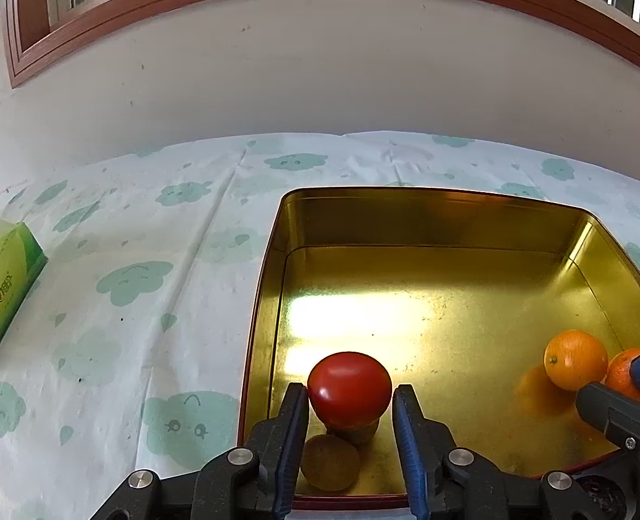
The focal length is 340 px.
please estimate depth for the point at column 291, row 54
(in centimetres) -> 45.6 centimetres
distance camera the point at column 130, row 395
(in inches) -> 6.2 inches
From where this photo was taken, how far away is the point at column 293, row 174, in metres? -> 0.336 metres
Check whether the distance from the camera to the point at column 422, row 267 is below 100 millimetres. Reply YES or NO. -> NO
